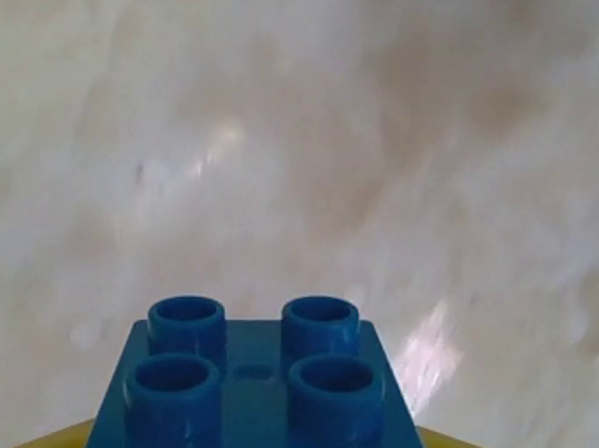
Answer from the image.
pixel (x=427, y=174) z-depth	9 inches
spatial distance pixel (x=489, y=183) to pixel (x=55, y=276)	6 inches
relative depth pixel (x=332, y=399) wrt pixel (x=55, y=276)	-5 inches
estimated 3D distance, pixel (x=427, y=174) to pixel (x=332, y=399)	7 inches
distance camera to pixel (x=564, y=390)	10 inches
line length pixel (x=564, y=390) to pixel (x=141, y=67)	7 inches
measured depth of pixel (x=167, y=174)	8 inches
